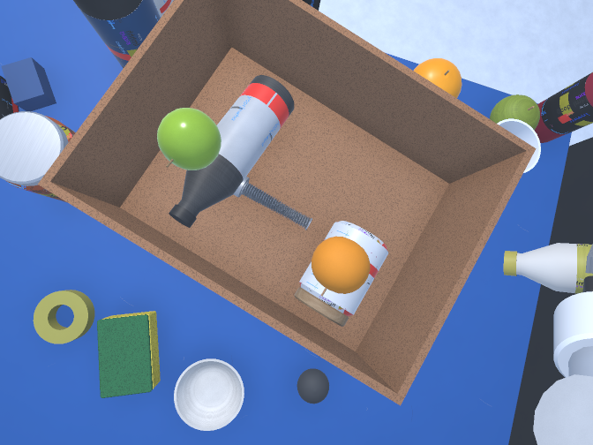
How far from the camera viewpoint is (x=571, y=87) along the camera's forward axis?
0.49 m

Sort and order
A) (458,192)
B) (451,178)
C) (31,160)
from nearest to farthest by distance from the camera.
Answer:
(31,160) < (458,192) < (451,178)

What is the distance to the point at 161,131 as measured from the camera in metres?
0.38

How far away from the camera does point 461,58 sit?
5.241ft

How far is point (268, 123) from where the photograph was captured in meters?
0.47

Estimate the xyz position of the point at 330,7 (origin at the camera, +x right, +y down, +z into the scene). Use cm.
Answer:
(14.6, -91.2, 157.2)

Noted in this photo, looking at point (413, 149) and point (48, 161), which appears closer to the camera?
point (48, 161)

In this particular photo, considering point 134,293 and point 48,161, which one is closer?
point 48,161

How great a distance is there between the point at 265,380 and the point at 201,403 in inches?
3.48

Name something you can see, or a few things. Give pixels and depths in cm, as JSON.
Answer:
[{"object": "bottle", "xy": [236, 147], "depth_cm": 44.7}, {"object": "bolt", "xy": [271, 203], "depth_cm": 50.7}, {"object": "bowl", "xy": [208, 395], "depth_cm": 49.7}, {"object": "sponge", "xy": [128, 354], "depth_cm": 46.0}]

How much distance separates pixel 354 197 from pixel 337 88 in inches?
6.01

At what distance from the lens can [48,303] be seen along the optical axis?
479 millimetres

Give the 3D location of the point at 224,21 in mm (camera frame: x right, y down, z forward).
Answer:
(-93, -262, 485)

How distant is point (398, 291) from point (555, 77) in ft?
5.50

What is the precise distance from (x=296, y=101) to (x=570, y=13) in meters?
1.83

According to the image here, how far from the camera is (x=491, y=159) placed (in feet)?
1.44

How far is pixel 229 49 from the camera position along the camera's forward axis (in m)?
0.55

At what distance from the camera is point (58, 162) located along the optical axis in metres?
0.35
